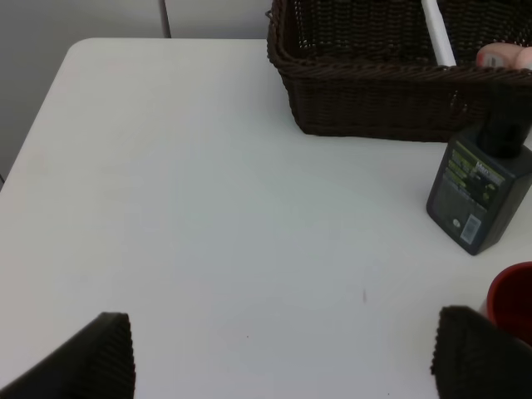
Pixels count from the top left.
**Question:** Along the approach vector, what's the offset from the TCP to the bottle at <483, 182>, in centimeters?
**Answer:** 25.4 centimeters

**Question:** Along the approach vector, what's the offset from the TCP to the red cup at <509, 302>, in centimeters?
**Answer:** 19.2 centimeters

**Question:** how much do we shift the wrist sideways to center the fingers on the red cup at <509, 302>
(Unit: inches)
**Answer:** 6.4 inches to the right

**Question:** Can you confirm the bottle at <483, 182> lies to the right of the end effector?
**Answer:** yes

